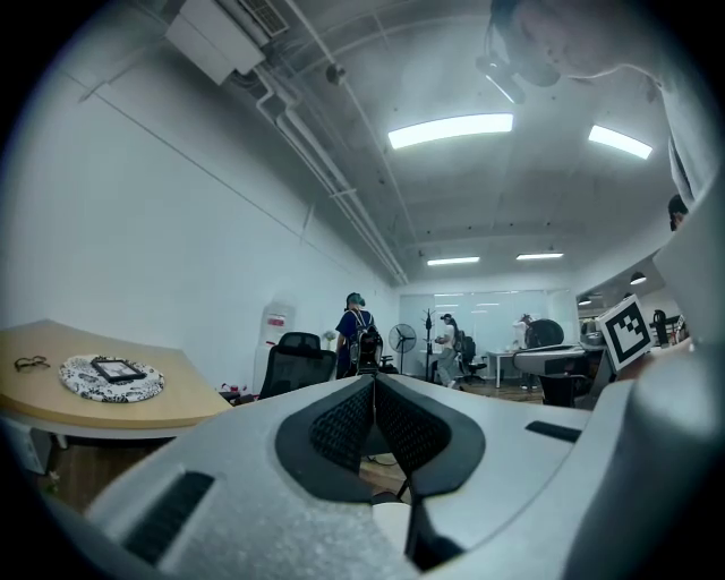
[request] Say the depth of the red label at (274, 321). Measure in centimeters. Number only.
[reply] 146
[request] How far off is the red label at (274, 321) from the point at (275, 264) in centimeters? Number only.
[reply] 62
[request] In terms of depth, which comes first from the camera: the point at (249, 286) or the point at (310, 368)?
[reply] point at (310, 368)
[request] Which is the far one, the point at (390, 273) or the point at (267, 171)?
[reply] point at (390, 273)
[request] How far apart, point to point, are the point at (369, 257) and the point at (249, 286) in centimeters? Number only.
[reply] 290
[request] camera to the point at (291, 171) distance pls
Measure in centimeters. Number only.
[reply] 184
